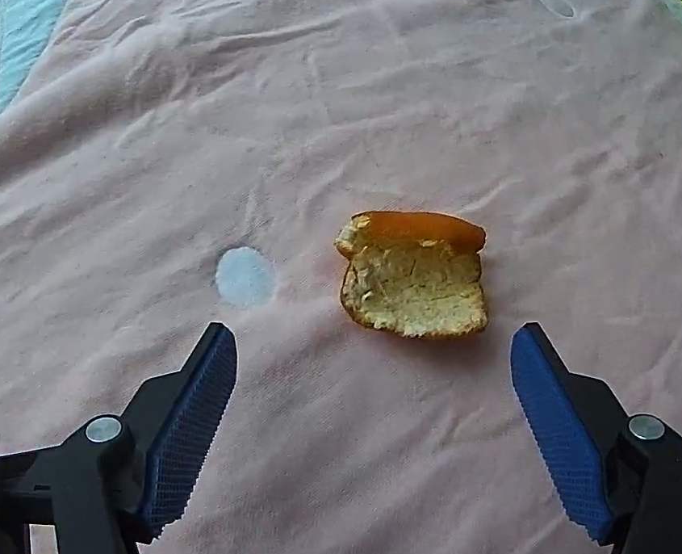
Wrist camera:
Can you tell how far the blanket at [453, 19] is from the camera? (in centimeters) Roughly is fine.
21 centimeters
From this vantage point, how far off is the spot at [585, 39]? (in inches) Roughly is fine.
9 inches
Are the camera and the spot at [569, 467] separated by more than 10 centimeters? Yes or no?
no
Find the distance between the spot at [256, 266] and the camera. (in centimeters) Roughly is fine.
16 centimeters
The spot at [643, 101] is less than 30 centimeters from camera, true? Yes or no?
yes
